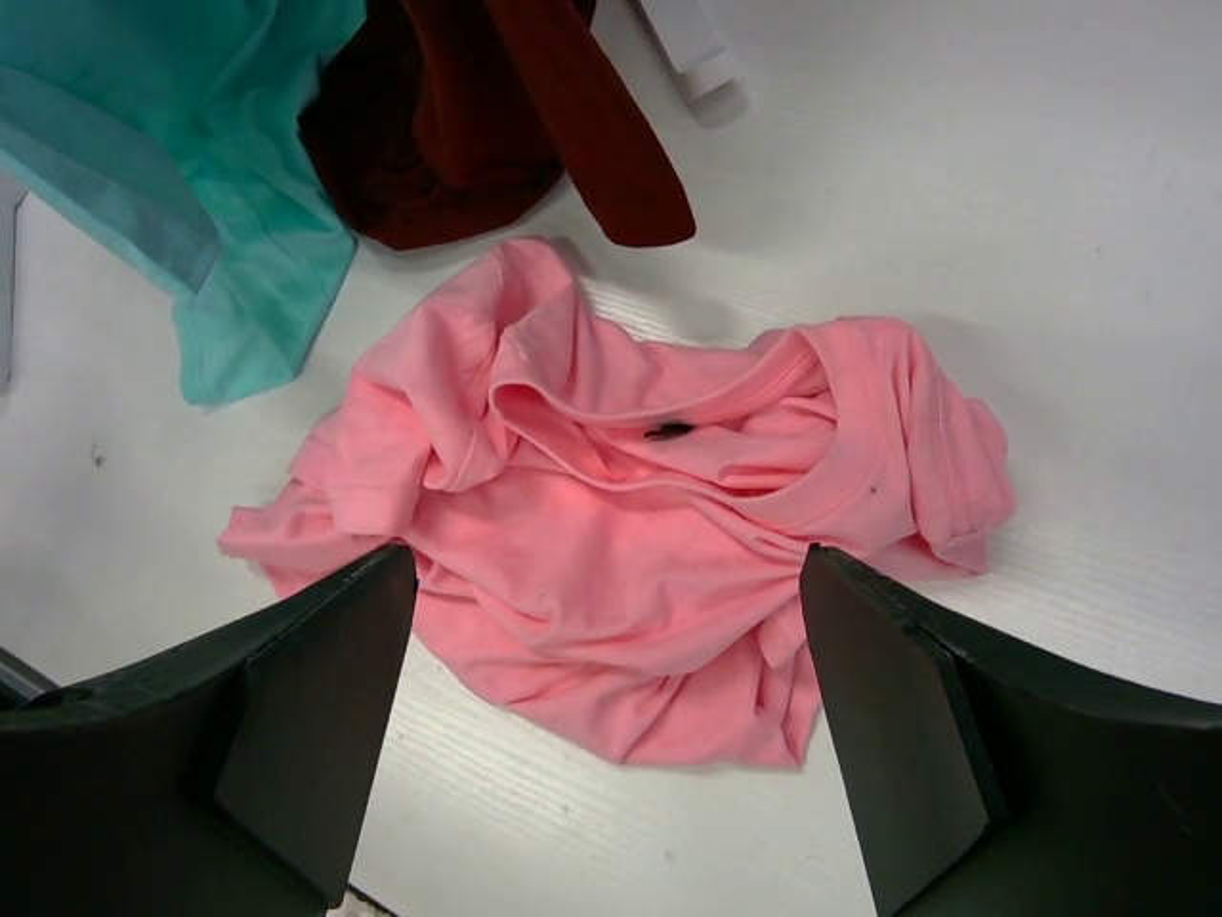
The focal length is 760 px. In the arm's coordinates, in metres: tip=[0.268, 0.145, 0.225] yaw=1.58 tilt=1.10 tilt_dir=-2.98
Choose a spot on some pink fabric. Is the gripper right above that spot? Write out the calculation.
Pink fabric: pixel (608, 572)
Where the gripper would land: (731, 593)
Error right in the image ≈ -0.059 m
Error up in the image ≈ 0.012 m
Image right, in the arm's axes = (cos(yaw), sin(yaw)) = (cos(1.58), sin(1.58)) = (-0.009, 1.000)
Image up, in the arm's axes = (-sin(yaw), cos(yaw)) = (-1.000, -0.009)
Move = error right * image right + error up * image up = -0.059 * (-0.009, 1.000) + 0.012 * (-1.000, -0.009) = (-0.011, -0.059) m
Goal = tip + move = (0.268, 0.145) + (-0.011, -0.059) = (0.257, 0.086) m
Distance to move = sqrt((-0.011)^2 + (-0.059)^2) = 0.060 m
Lined up (within 0.02 m)? 0.060 >= 0.02, so no
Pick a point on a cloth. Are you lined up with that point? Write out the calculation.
Cloth: pixel (443, 125)
Where the gripper would land: (731, 593)
Error right in the image ≈ -0.117 m
Error up in the image ≈ 0.213 m
Image right, in the arm's axes = (cos(yaw), sin(yaw)) = (cos(1.58), sin(1.58)) = (-0.009, 1.000)
Image up, in the arm's axes = (-sin(yaw), cos(yaw)) = (-1.000, -0.009)
Move = error right * image right + error up * image up = -0.117 * (-0.009, 1.000) + 0.213 * (-1.000, -0.009) = (-0.212, -0.119) m
Goal = tip + move = (0.268, 0.145) + (-0.212, -0.119) = (0.056, 0.026) m
Distance to move = sqrt((-0.212)^2 + (-0.119)^2) = 0.243 m
Lined up (within 0.02 m)? 0.243 >= 0.02, so no
